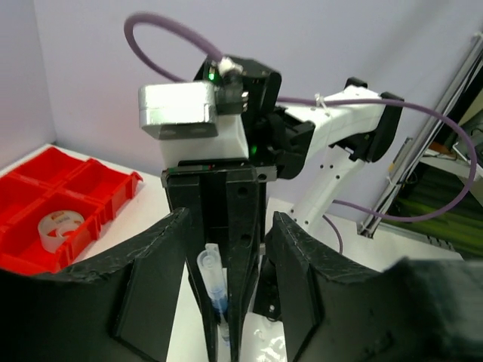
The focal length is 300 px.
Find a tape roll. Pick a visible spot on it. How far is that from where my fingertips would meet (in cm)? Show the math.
Where the fingertips would meet: pixel (229, 216), depth ≈ 14.9 cm
Tape roll: pixel (60, 225), depth ≈ 63.6 cm
Forward = object depth - fingertip depth = 63.6 - 14.9 = 48.7 cm
Right of the fingertips ≈ -38.5 cm
Down from the fingertips ≈ 7.5 cm
Distance = sqrt(forward^2 + right^2 + down^2) = sqrt(48.7^2 + (-38.5)^2 + 7.5^2) = 62.5 cm
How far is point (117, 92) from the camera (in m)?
0.809
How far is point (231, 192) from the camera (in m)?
0.188
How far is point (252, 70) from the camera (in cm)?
23.8
